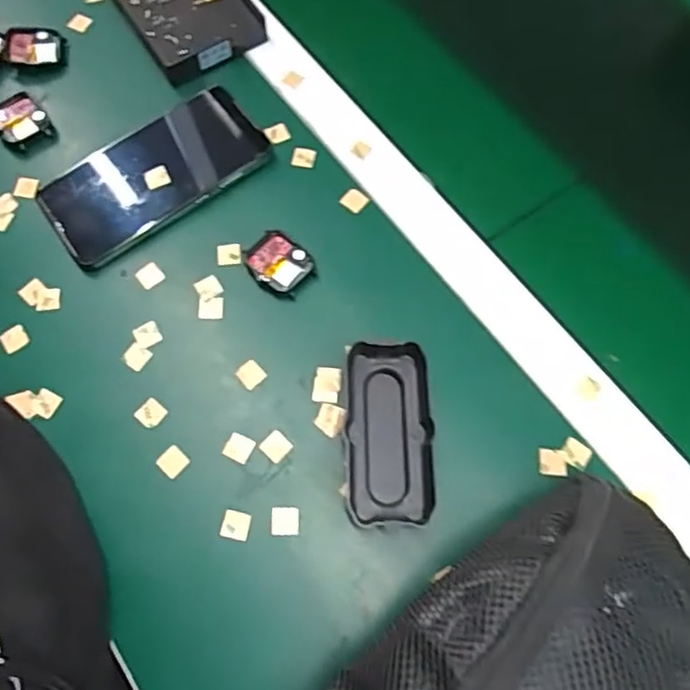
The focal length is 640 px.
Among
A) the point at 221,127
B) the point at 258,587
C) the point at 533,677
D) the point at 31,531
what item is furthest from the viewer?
the point at 221,127

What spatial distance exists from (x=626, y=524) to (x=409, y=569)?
0.122 meters

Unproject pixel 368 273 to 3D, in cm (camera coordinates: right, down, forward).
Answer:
(1.6, -5.1, 44.8)

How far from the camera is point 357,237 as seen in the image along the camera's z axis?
1.500ft

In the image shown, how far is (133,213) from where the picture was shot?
0.448m

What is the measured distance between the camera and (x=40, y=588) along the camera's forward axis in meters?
0.325

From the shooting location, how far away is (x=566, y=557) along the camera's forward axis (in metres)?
0.318

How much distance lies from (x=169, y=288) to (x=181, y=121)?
135mm

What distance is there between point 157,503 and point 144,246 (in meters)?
0.176

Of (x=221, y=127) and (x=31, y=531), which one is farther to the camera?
(x=221, y=127)

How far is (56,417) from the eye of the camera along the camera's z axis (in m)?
0.404

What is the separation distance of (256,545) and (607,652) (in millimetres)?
191

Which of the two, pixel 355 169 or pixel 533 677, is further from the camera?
pixel 355 169

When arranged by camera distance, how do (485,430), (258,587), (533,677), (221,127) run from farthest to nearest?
(221,127), (485,430), (258,587), (533,677)

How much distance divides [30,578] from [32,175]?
288 millimetres

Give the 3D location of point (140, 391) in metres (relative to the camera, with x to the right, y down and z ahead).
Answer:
(-0.134, 0.030, 0.411)

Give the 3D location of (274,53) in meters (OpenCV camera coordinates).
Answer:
(-0.058, -0.241, 0.509)

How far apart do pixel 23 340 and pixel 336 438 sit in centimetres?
22.1

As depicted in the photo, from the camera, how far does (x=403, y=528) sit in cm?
39.5

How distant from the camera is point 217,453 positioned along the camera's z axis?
0.399 m

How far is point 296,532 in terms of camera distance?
1.276 feet

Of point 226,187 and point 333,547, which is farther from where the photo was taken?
point 226,187

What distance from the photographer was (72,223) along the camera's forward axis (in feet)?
1.453
